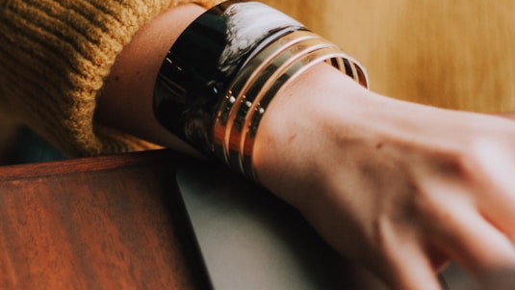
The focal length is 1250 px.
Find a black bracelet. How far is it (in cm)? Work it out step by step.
Position in the image: (212, 65)
Opposite edges: (165, 127), (258, 4)
Span in the image = sqrt((258 - 165)^2 + (127 - 4)^2) = 154 px
Physical span: about 6.5 cm
Distance from the camera = focal length * physical span / span in the image = 1250 * 6.5 / 154 = 52.8 cm
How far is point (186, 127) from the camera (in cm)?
52.1
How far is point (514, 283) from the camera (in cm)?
32.3
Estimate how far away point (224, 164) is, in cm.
51.8
